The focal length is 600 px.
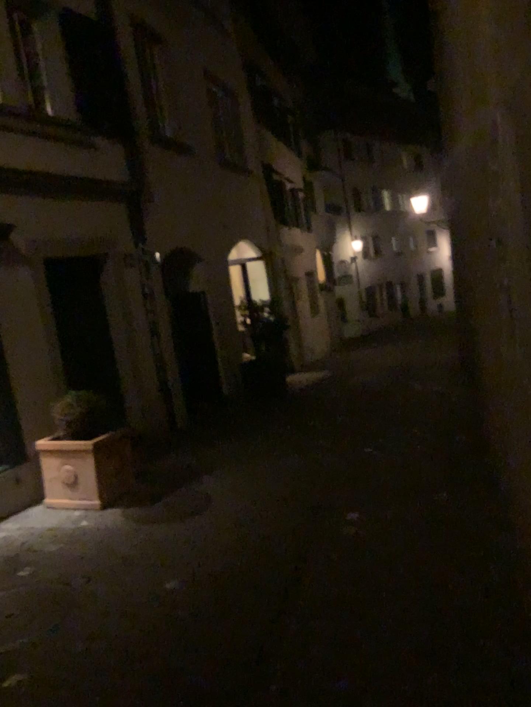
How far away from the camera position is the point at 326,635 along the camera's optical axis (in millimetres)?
2707

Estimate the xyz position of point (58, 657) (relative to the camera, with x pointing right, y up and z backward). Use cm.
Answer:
(-97, -147, -280)

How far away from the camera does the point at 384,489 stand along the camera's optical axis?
4492 mm

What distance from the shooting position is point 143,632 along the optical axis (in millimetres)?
2908

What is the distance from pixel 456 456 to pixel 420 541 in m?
1.63

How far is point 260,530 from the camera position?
4.03 metres

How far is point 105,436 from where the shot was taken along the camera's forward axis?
16.1ft

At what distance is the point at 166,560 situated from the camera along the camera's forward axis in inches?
146

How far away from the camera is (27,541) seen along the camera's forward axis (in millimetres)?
4281

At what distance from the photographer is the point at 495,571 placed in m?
2.97

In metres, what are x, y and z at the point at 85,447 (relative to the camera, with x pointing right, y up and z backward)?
(-1.43, -0.81, -4.76)

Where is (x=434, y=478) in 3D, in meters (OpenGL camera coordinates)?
(1.29, -1.01, -4.53)

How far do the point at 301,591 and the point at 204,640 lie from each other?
60cm

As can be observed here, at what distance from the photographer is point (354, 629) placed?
2.71m
